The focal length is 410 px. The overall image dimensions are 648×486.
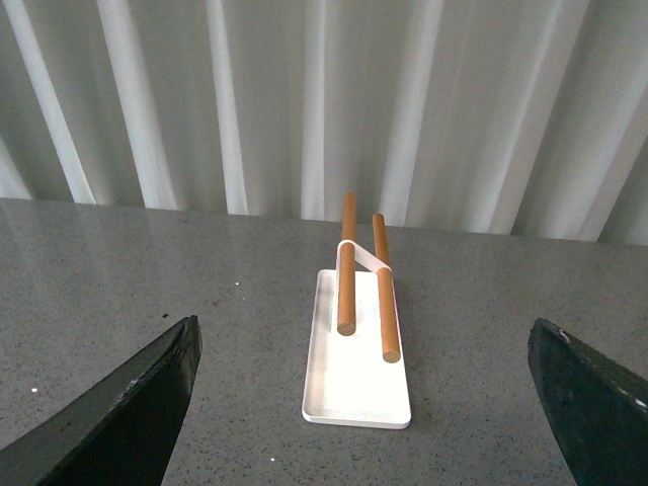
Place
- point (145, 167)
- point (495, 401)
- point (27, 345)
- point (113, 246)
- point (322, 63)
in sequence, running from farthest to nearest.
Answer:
1. point (145, 167)
2. point (113, 246)
3. point (322, 63)
4. point (27, 345)
5. point (495, 401)

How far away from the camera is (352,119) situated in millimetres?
646

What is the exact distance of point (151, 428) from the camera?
7.7cm

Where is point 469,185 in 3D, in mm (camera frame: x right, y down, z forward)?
(257, -112, 713)

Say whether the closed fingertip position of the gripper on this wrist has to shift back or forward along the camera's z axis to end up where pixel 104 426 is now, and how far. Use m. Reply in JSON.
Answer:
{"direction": "back", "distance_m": 0.038}

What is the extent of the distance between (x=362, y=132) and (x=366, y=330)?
341mm

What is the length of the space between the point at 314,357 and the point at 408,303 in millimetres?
165

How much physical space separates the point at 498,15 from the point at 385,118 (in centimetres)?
20.8

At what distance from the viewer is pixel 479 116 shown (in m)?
0.64

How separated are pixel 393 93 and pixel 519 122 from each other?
19.7 centimetres

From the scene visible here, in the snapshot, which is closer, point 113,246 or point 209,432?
point 209,432

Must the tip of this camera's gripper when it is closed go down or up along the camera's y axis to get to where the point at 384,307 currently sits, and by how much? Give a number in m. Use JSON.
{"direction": "down", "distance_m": 0.031}

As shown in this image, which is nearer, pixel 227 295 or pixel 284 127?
pixel 227 295

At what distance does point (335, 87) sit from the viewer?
0.60 m

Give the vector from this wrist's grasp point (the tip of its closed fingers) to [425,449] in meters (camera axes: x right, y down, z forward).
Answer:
(0.085, 0.163, 0.267)

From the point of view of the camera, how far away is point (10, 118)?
0.71m

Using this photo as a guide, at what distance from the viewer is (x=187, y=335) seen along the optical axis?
9.1cm

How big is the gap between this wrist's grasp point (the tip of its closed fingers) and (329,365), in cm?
36.1

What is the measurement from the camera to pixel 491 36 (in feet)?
1.88

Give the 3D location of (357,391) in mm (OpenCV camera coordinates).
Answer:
(35, 147, 417)

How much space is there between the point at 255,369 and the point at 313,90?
0.42 m

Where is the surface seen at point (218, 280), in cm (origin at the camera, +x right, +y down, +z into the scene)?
(-15.1, 4.5, 57.4)

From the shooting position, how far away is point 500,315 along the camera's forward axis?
1.760 ft

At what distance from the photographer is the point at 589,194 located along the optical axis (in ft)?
2.19

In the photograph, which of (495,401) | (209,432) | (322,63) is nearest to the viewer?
(209,432)

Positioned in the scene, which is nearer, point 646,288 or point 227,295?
point 227,295

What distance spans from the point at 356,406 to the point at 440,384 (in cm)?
9.9
